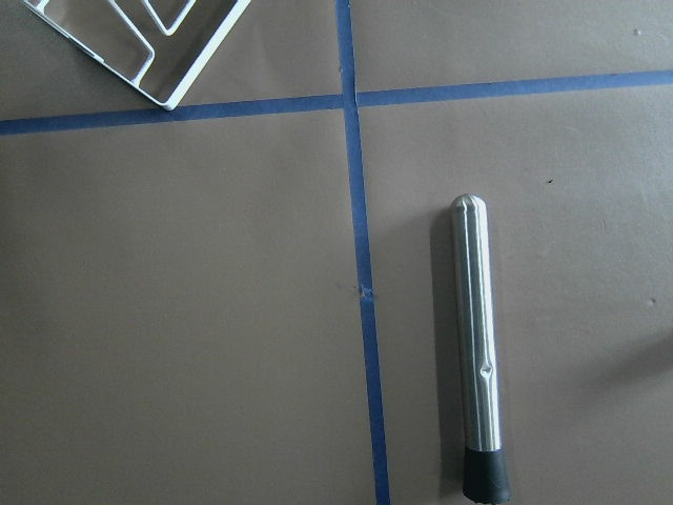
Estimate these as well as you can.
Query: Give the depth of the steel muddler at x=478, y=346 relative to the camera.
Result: 33.1 cm
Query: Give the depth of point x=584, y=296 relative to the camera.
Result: 35.1 cm
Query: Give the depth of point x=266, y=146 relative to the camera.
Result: 33.8 cm
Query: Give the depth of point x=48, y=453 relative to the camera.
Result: 34.1 cm
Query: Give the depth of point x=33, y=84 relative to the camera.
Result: 32.9 cm
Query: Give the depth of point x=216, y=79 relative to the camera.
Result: 33.4 cm
